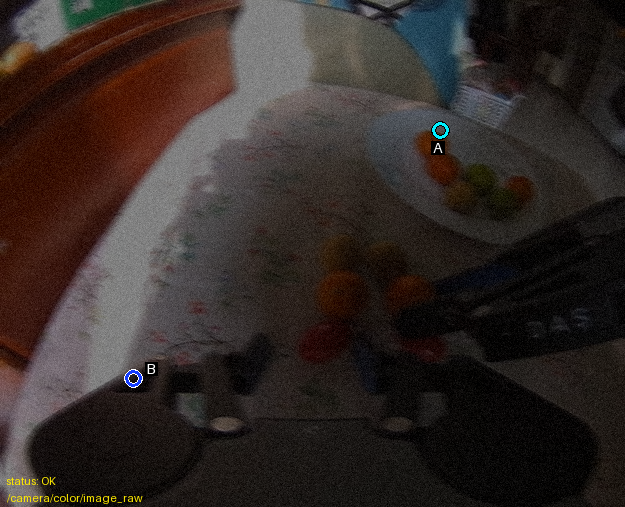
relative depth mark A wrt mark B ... 22 cm.
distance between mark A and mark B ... 36 cm.
